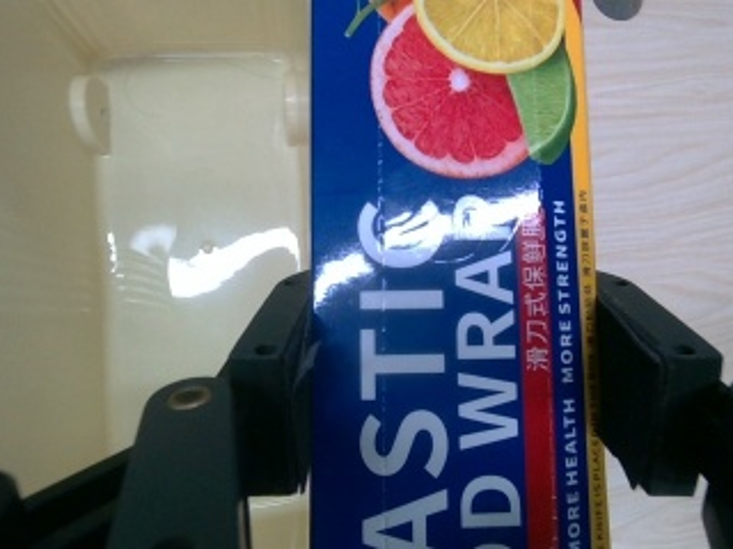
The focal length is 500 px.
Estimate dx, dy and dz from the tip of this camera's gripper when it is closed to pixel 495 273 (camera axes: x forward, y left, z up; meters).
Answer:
(-0.026, -0.005, 0.008)

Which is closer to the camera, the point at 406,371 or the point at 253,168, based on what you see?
the point at 406,371

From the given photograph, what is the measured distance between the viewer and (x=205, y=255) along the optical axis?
1.182 feet

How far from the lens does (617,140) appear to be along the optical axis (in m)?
0.397

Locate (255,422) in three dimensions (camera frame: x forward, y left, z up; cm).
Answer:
(7.4, 1.6, -2.2)

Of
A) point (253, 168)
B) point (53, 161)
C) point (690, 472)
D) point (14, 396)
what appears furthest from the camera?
point (253, 168)

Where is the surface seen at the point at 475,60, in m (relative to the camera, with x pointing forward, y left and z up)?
(0.091, -0.020, 0.040)

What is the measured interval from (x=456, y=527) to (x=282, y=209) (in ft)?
1.016

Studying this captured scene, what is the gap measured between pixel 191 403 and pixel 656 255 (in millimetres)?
419

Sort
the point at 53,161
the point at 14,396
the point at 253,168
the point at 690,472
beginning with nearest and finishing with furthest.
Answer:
1. the point at 690,472
2. the point at 14,396
3. the point at 53,161
4. the point at 253,168

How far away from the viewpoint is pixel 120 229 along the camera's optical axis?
1.165 feet

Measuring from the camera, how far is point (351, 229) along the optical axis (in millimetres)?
88

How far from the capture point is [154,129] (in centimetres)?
36.4

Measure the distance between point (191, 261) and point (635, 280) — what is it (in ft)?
1.126

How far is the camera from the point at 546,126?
9.0 centimetres

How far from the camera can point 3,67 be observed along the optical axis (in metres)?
0.273

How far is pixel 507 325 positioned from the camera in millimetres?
85

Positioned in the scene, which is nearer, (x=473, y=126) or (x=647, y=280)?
(x=473, y=126)

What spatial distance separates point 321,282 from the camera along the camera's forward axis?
0.288 feet

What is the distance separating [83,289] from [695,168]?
47.4 cm

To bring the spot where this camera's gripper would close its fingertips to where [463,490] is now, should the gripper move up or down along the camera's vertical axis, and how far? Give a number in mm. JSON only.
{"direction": "down", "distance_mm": 28}

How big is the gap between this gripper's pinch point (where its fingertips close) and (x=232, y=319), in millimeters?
271

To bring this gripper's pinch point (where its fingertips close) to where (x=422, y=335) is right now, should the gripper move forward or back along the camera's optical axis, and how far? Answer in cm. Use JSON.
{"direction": "back", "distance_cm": 2.7}

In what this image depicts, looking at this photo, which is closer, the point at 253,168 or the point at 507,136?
the point at 507,136

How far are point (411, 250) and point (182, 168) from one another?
317 mm

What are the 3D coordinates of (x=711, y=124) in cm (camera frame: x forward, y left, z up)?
(40.7, -29.8, 13.0)

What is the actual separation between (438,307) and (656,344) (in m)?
0.034
